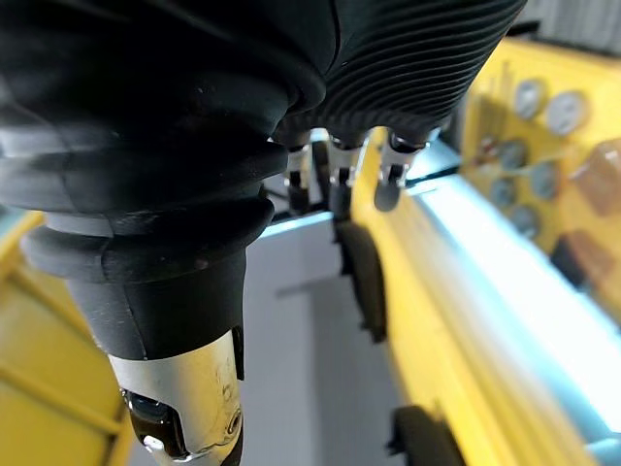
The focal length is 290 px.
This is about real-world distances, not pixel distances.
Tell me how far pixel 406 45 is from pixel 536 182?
84.4 centimetres

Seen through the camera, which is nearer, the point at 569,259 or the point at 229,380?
the point at 229,380

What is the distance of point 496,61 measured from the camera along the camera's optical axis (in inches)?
28.80

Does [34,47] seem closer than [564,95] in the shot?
Yes

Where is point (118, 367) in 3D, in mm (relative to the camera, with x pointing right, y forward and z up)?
(-39, 61, -25)

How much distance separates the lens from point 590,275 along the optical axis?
2.047 feet

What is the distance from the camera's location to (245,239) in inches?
2.39

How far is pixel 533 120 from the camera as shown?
668 mm

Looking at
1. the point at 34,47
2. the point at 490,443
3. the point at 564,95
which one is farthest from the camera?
the point at 564,95

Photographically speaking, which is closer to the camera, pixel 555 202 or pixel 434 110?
pixel 434 110

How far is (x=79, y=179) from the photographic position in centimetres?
4.3

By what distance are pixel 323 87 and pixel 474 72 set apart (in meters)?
0.042

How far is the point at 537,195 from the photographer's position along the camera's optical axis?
0.713 meters

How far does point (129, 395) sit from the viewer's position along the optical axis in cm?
6.2

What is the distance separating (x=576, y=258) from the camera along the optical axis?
2.121ft

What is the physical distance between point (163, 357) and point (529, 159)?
899mm

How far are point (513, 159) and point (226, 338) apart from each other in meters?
0.925

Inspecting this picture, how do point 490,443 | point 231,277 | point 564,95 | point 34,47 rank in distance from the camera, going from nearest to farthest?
1. point 34,47
2. point 231,277
3. point 490,443
4. point 564,95

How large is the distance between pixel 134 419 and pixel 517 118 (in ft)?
3.029

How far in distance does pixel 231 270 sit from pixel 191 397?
0.029m

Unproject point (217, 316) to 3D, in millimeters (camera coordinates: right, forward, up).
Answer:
(-18, 62, -14)

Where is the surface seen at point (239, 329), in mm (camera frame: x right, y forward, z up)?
(-16, 70, -19)

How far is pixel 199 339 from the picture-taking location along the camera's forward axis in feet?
0.199
